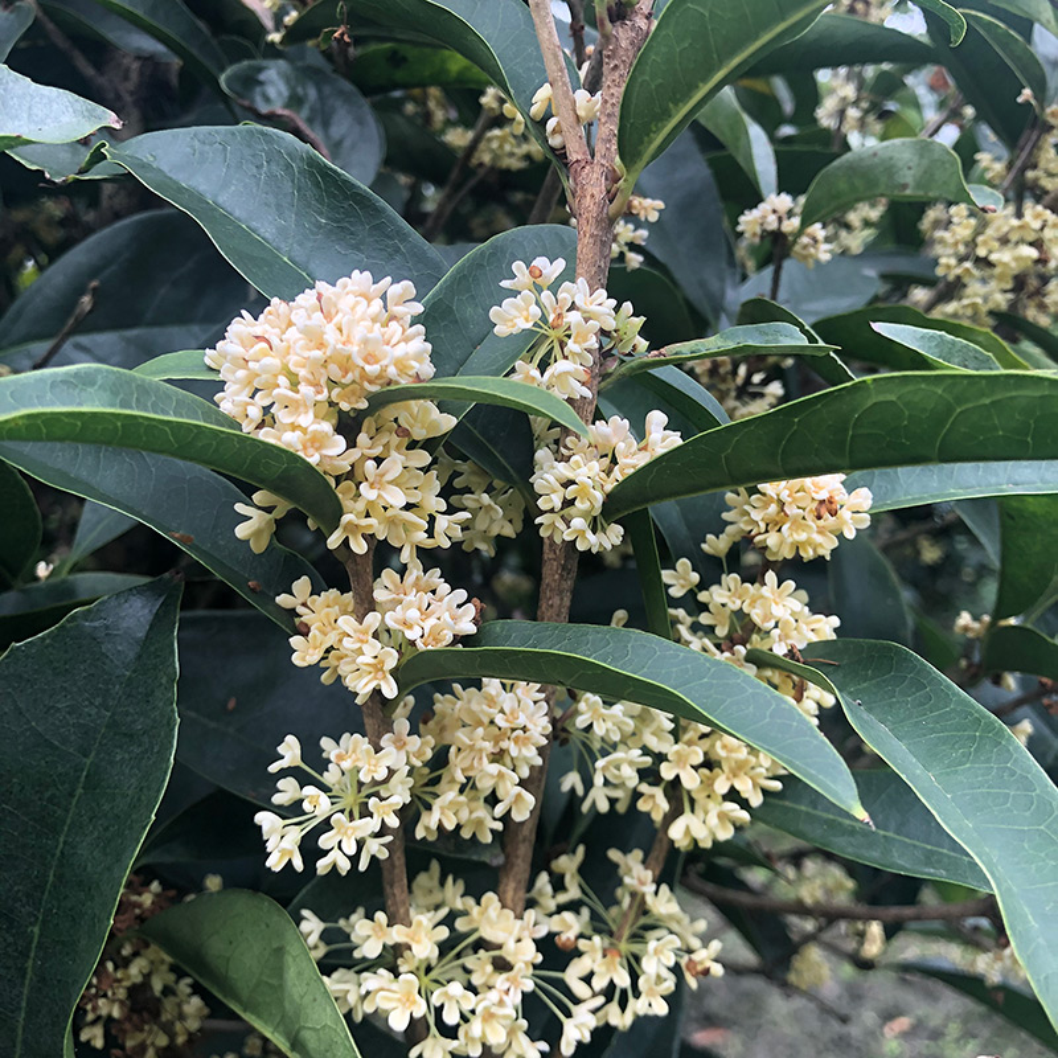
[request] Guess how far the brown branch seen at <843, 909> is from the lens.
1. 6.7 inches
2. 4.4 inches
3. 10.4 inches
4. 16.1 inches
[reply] 4
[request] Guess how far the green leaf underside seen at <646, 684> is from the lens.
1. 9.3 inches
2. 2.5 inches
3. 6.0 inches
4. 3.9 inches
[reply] 1
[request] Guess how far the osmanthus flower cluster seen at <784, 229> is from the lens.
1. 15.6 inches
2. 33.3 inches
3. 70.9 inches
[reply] 1
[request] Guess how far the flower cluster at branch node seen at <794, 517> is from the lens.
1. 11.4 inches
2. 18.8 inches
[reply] 1
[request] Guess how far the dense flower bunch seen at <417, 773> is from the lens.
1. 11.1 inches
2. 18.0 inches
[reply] 1
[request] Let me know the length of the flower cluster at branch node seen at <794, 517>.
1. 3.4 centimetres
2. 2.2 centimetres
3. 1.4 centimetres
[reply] 1
